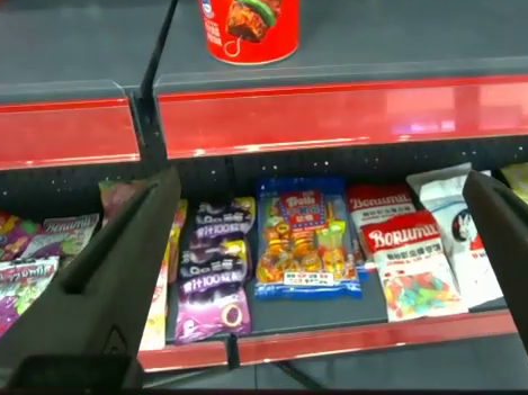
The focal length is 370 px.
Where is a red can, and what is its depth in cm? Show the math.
Position in the image: (250, 17)
Endpoints: (205, 27), (298, 27)
Apparent size = 298 - 205 = 93 px
Physical size ≈ 6.7 cm
Distance from the camera = focal length * physical size / apparent size = 370 * 6.7 / 93 = 26.7 cm
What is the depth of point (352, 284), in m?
0.56
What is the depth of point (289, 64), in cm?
26.8
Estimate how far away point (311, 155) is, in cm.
68.6
